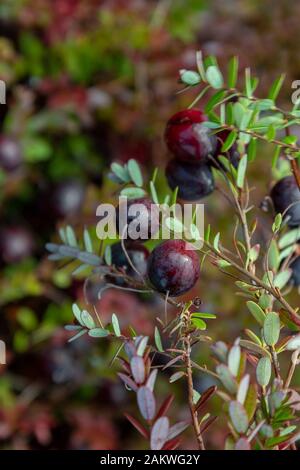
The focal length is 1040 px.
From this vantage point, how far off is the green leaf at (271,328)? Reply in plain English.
The camera is 29.1 cm from the green leaf at (271,328).
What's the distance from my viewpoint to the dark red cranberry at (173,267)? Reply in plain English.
31.3 cm.
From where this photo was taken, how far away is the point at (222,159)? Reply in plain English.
The point at (222,159) sits about 33.9 cm away.
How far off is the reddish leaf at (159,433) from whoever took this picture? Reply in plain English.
Looks like 27.5 cm.
